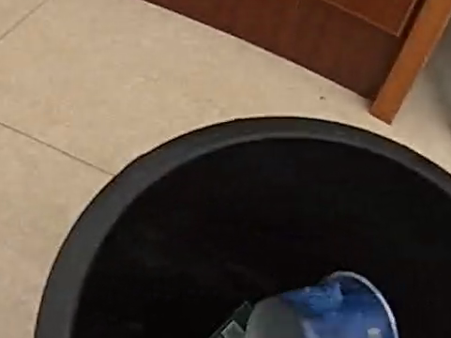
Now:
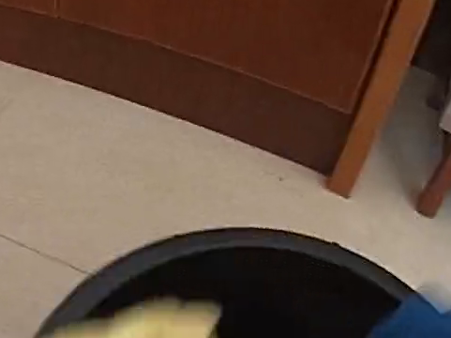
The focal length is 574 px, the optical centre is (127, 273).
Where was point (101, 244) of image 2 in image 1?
[134, 150]
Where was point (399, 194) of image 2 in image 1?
[442, 127]
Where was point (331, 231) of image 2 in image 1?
hidden
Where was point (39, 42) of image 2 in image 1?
out of view
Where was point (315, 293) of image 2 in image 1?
[381, 199]
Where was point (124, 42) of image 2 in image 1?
out of view
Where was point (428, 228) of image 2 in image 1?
out of view
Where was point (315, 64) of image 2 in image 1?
out of view
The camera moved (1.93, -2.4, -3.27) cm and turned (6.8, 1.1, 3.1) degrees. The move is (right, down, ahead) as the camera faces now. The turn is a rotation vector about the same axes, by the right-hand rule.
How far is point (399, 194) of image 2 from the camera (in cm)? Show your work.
In image 1: (442, 127)
Lens distortion: too large to triangulate
Estimated depth ≈ 68.8 cm
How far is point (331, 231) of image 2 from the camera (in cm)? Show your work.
In image 1: hidden, so can't triangulate
Estimated depth ≈ 64.0 cm
